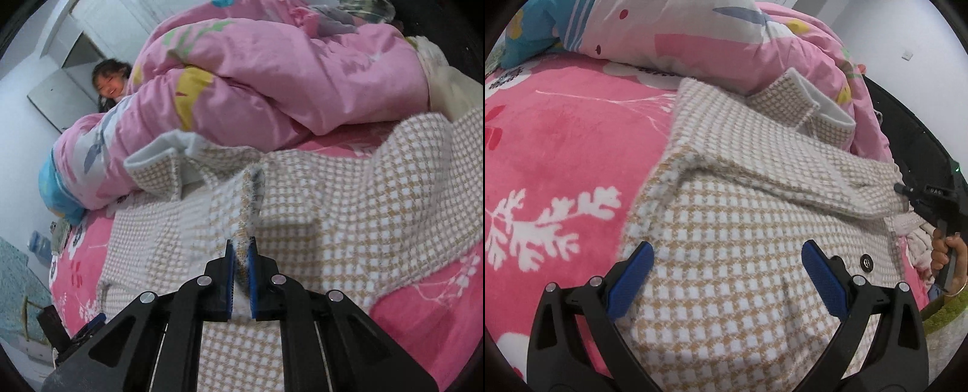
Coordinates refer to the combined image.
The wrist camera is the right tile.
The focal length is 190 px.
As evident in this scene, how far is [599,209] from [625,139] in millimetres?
81

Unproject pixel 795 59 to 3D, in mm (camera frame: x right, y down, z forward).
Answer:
(126, -249, 265)

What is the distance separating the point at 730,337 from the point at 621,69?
0.432 metres

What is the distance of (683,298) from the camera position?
0.096 meters

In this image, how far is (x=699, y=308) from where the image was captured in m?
0.096

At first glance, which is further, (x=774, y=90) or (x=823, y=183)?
(x=774, y=90)

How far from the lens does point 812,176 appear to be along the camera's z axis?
0.212 metres

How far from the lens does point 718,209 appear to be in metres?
0.147

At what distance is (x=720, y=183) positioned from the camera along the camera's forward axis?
163 mm

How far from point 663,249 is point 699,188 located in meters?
0.059

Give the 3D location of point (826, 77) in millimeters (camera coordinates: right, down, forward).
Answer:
(207, -240, 296)

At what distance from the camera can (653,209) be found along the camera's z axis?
11.7cm

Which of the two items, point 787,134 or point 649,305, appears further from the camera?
point 787,134

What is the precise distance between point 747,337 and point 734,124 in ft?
0.749

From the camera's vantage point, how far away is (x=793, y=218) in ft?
0.577

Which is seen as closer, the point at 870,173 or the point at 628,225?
the point at 628,225

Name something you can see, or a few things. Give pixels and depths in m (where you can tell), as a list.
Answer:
- lifted sleeve [802, 168]: 0.218 m
- beige-and-white houndstooth wool coat [741, 271]: 0.123 m
- pink floral bed [560, 157]

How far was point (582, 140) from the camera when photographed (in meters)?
0.134
